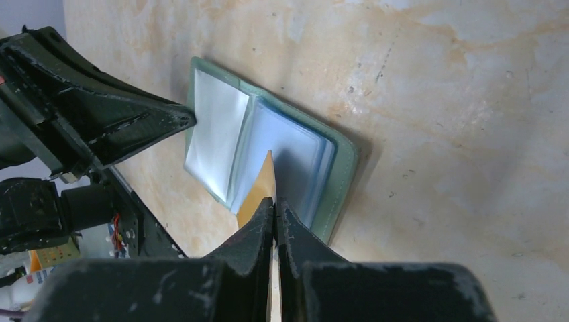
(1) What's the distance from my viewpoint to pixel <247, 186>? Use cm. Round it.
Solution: 20 centimeters
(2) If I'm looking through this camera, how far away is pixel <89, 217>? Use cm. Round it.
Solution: 41 centimeters
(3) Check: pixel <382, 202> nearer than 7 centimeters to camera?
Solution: no
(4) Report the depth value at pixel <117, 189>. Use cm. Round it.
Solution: 42 centimeters
